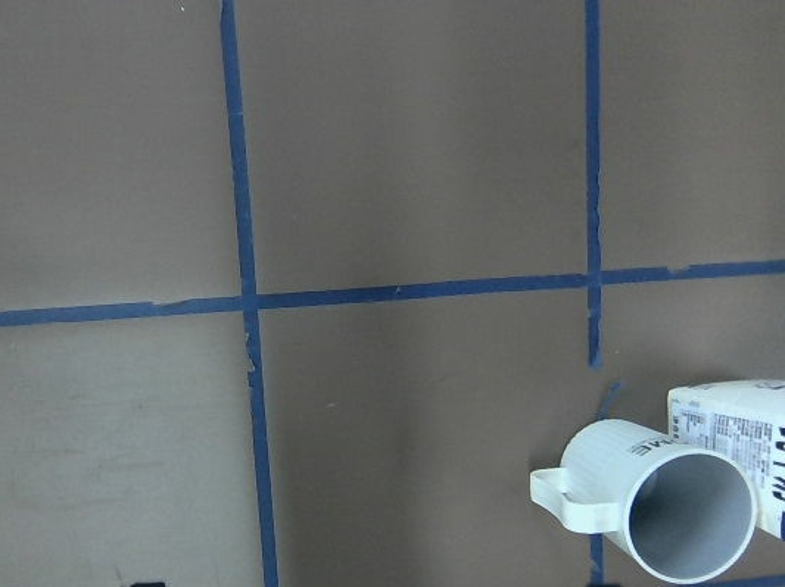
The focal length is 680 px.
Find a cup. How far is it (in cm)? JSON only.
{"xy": [672, 500], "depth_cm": 46.7}
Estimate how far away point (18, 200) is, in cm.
43.9
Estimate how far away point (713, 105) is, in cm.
47.1
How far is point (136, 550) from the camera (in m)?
0.47
